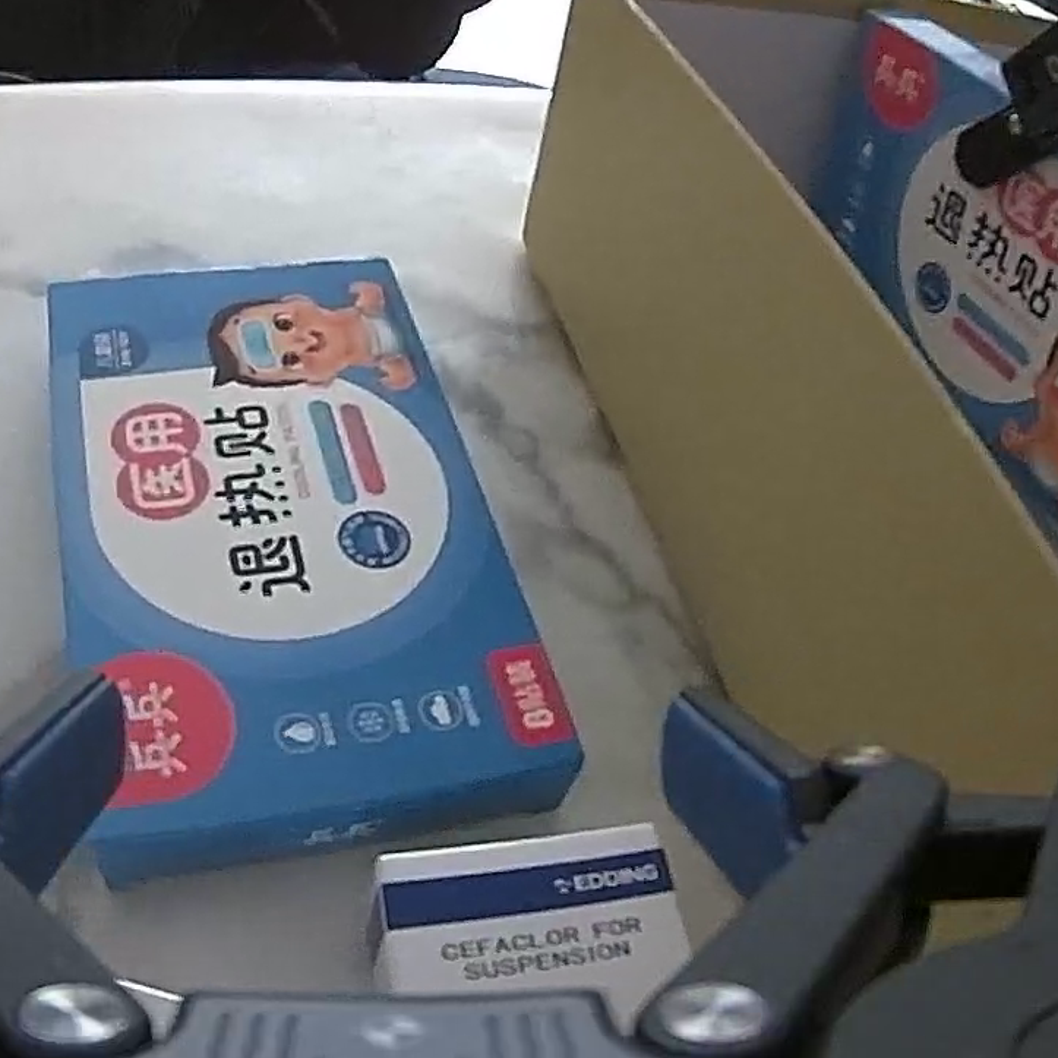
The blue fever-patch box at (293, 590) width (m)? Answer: 0.104
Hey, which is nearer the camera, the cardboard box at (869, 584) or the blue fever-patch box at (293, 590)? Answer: cardboard box
